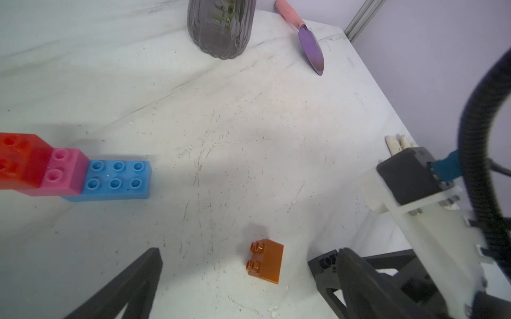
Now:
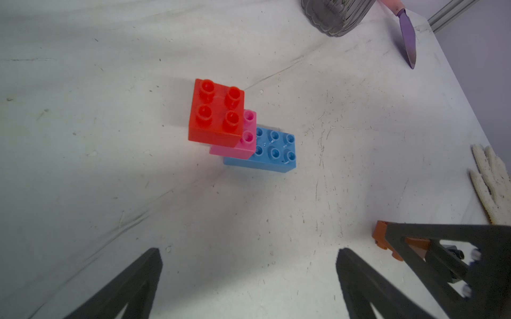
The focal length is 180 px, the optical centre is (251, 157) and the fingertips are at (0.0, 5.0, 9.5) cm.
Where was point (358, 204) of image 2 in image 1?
[238, 216]
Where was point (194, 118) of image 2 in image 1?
out of view
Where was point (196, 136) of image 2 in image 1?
out of view
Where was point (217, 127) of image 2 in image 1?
out of view
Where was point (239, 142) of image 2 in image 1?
[43, 182]
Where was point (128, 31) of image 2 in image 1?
out of view
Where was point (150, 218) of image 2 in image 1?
out of view
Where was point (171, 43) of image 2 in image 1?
[25, 92]
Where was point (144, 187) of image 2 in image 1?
out of view
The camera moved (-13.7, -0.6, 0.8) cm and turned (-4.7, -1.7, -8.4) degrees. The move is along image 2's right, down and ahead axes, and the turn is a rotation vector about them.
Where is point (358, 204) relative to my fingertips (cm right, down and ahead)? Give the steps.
Same point in image 1: (238, 216)
Lens distortion: small
Corrected for the turn = (238, 216) rotated by (4.7, 1.7, 8.4) degrees = (236, 198)
Parallax in x = 236 - 358 = -122 px
Pixels from centre = 236 - 251 = -15 px
Depth = (focal length * move right - pixels from centre * move ahead) / parallax = (180 * (-13.7) - (-15) * 0.8) / (-122) = (-2466 - (-12)) / (-122) = -2454 / (-122) = 20.1 cm
Right of the camera ~ 12.1 cm
Down from the camera ~ 5.0 cm
From the fingertips = (right, down, depth) - fingertips = (12.1, 5.0, 20.1) - (0.0, 5.0, 9.5) = (12.1, 0.0, 10.6) cm
Between the fingers? no
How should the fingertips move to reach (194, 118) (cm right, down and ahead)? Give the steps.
Same point in image 1: out of view, so can't triangulate
Depth by eye ~ 10.2 cm
Right of the camera ~ -3.2 cm
Down from the camera ~ -2.0 cm
From the fingertips = (right, down, depth) - fingertips = (-3.2, -2.0, 10.2) - (0.0, 5.0, 9.5) = (-3.2, -7.0, 0.7) cm
Between the fingers? no
